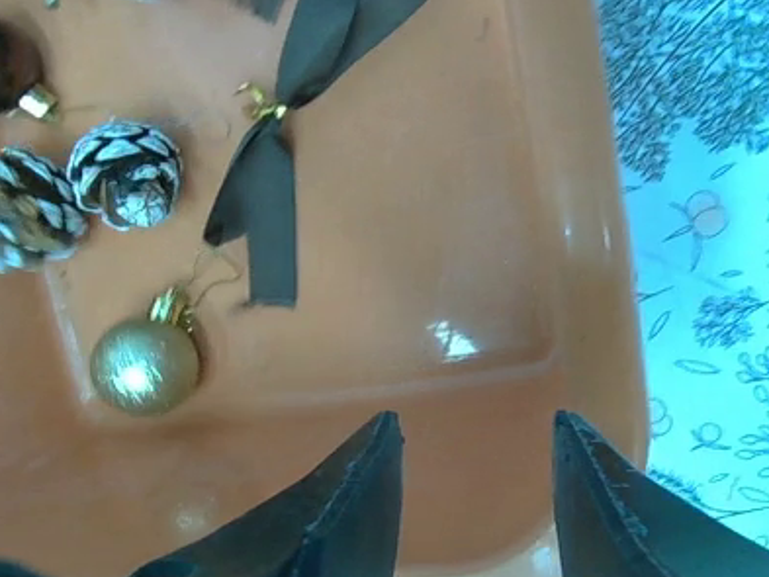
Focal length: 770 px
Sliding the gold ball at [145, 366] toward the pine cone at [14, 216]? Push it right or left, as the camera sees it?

left

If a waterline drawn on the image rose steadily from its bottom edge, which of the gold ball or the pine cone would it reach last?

the pine cone

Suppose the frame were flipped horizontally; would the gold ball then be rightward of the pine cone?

no

